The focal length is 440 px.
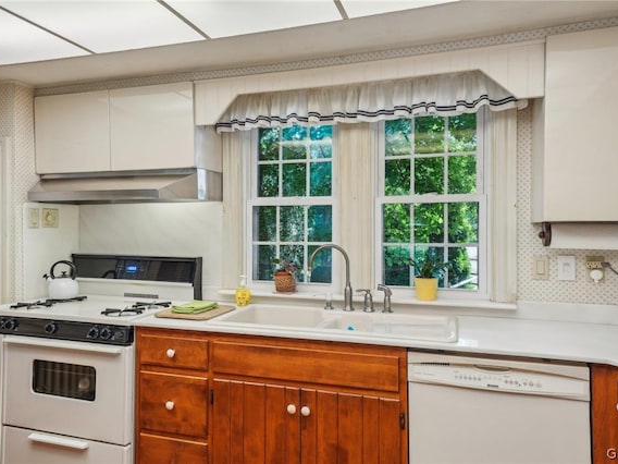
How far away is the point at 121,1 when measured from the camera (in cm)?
187

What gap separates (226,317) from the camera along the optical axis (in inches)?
93.1

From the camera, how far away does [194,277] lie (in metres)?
2.81

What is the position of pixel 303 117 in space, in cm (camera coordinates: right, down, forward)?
(-4, -68, 264)

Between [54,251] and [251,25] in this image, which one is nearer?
[251,25]

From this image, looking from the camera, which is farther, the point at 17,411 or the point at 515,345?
the point at 17,411

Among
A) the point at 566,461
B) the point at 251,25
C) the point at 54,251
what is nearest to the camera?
the point at 566,461

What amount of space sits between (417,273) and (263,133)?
1.32m

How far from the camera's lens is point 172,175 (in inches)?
105

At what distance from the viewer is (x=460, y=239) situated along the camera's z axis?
100 inches

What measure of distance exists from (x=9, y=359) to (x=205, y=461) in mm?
1262

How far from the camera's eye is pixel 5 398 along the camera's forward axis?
243 cm

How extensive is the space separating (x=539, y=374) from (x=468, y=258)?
2.90 feet

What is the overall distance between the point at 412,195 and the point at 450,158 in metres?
0.30

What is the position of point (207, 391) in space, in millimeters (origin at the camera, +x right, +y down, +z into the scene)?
(-496, 776, 2152)

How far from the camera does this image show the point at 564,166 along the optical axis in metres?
2.04

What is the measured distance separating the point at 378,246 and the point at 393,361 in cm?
86

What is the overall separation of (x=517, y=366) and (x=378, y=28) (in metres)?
1.63

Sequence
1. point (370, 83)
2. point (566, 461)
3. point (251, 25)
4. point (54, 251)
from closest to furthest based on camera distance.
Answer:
point (566, 461) → point (251, 25) → point (370, 83) → point (54, 251)

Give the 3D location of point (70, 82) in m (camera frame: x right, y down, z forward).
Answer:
(-1.58, -0.99, 2.90)

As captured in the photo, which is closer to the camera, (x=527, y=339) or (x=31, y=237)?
(x=527, y=339)

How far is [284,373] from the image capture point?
2039 mm

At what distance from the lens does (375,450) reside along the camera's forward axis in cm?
192
